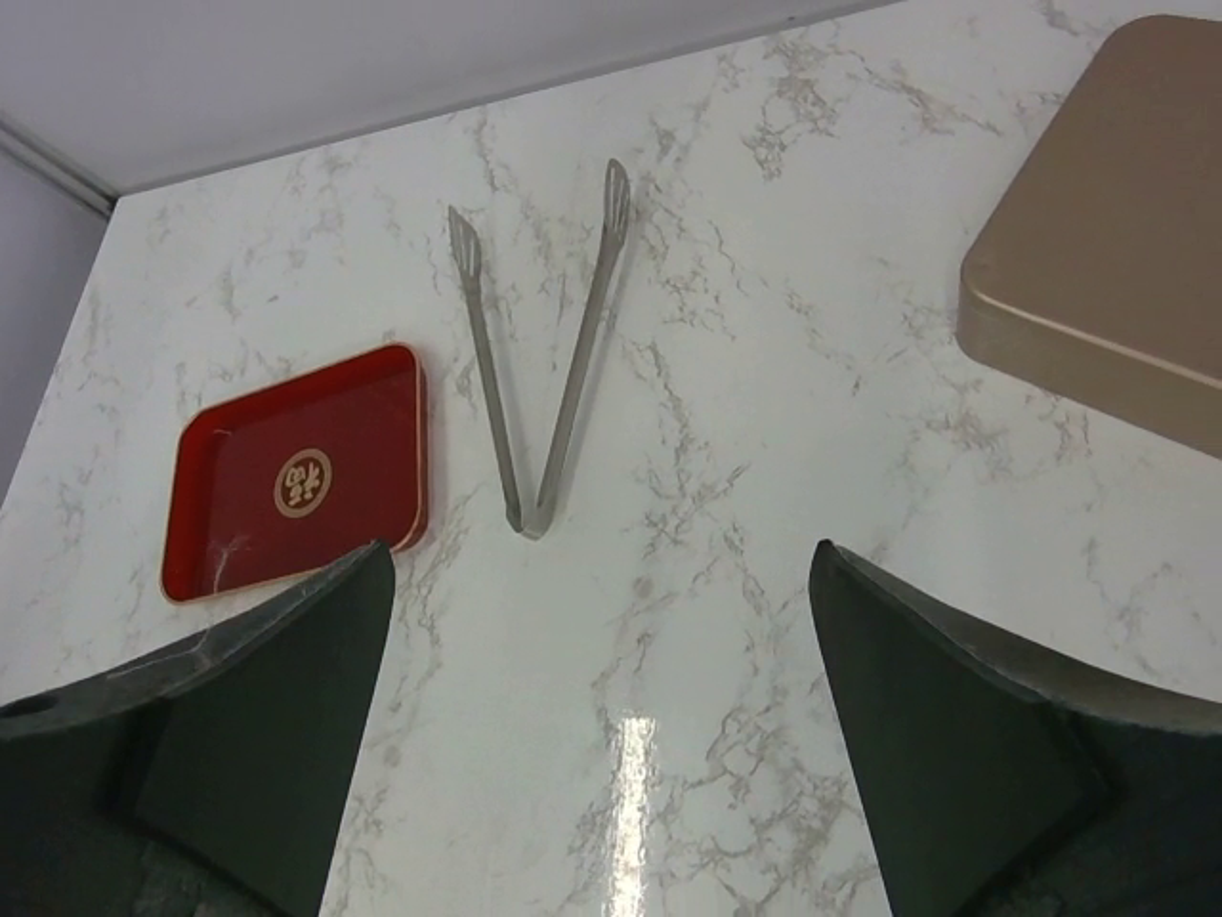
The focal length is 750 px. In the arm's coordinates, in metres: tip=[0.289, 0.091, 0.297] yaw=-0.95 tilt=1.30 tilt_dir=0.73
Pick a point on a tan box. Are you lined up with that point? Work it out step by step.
Tan box: at (1093, 268)
Where the gripper would land if lowered straight down: (807, 698)
Offset right in the picture ≈ 0.163 m
Offset up in the picture ≈ 0.177 m
Picture right, in the arm's axes = (cos(yaw), sin(yaw)) = (cos(-0.95), sin(-0.95)) = (0.582, -0.813)
Picture up, in the arm's axes = (-sin(yaw), cos(yaw)) = (0.813, 0.582)
Move = offset right × picture right + offset up × picture up = 0.163 × (0.582, -0.813) + 0.177 × (0.813, 0.582) = (0.239, -0.030) m
Target = tip + move = (0.289, 0.091) + (0.239, -0.030) = (0.528, 0.061) m
Distance to move = √(0.239² + (-0.030)²) = 0.241 m
Lined up (within 0.02 m)? 0.241 ≥ 0.02, so no
